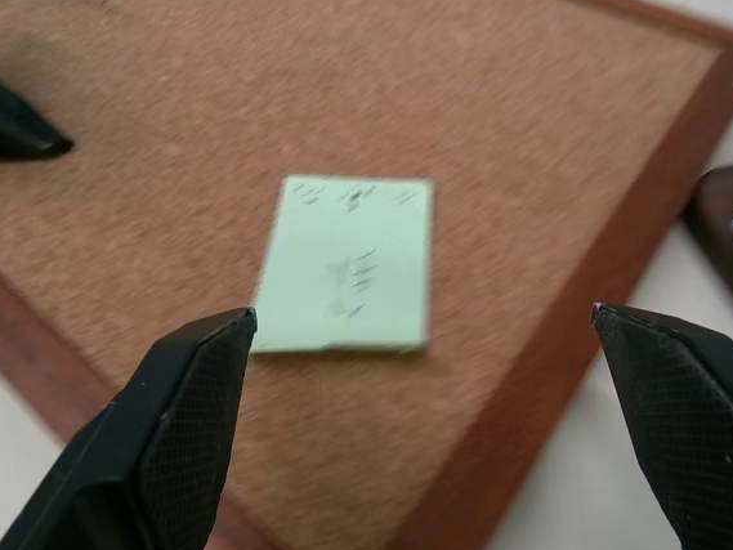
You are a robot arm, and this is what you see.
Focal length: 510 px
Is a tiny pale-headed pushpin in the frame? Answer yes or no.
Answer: No.
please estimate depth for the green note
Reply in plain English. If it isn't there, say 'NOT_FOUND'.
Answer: I'd estimate 155 mm.
